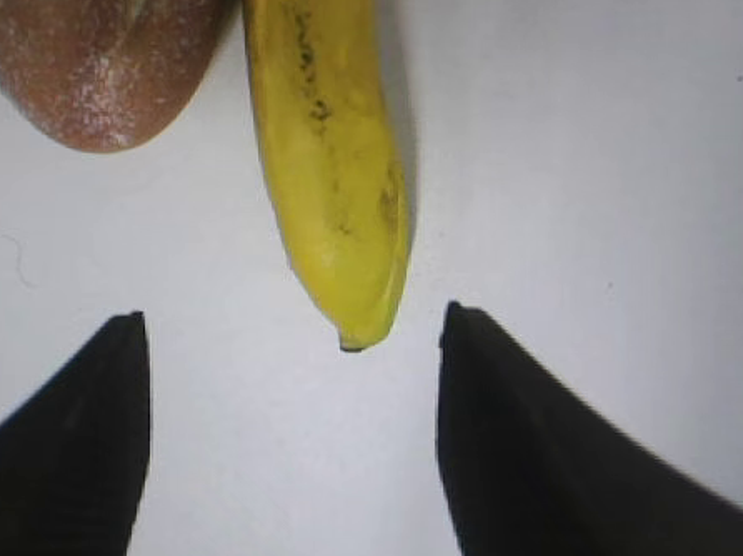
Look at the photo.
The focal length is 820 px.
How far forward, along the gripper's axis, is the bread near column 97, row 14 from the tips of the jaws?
Roughly 87 millimeters.
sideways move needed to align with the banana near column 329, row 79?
11 millimeters to the right, approximately.
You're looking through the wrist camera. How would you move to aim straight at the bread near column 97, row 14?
Shift 42 millimeters to the left and 35 millimeters up.
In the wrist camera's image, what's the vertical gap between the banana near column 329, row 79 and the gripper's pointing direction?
17 millimeters up in the wrist view.
